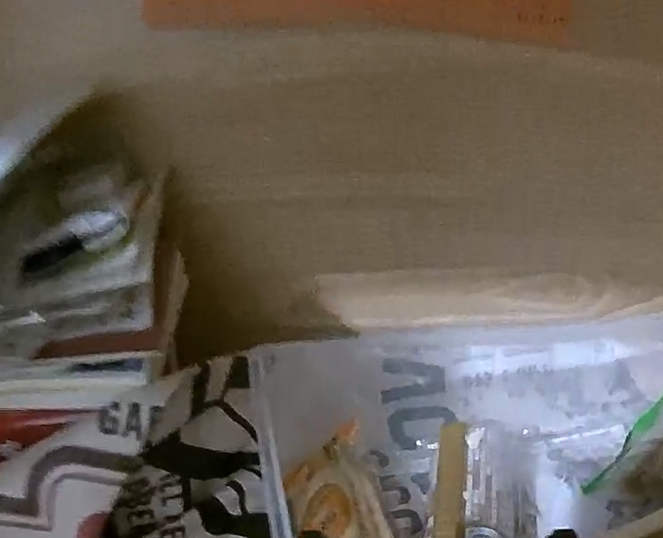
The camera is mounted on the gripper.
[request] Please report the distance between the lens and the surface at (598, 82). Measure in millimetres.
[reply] Around 284 millimetres.
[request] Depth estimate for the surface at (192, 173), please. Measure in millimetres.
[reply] I'd estimate 286 millimetres.
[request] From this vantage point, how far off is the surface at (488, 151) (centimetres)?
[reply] Its depth is about 29.9 centimetres.
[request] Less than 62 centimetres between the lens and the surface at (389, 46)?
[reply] yes
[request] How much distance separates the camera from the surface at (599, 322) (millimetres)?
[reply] 361 millimetres from the camera.
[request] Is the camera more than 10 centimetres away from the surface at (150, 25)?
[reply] yes
